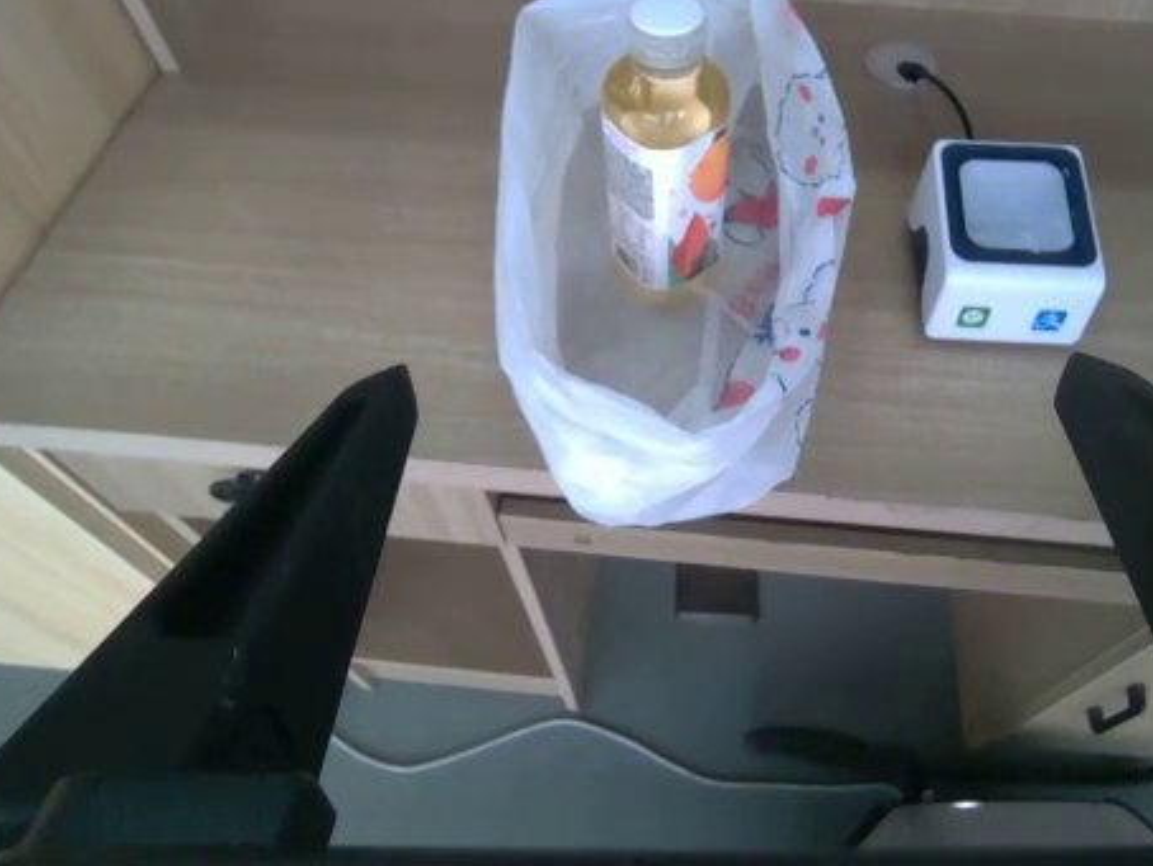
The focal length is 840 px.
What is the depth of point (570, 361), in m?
0.485
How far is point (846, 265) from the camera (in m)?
0.533
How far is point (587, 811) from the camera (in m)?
0.984
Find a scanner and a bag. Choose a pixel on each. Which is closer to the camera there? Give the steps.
Scanner: at (1006, 239), depth ≈ 46.7 cm
Bag: at (669, 435), depth ≈ 36.6 cm
Compare the depths: 36.6 < 46.7
Closer to the camera: bag
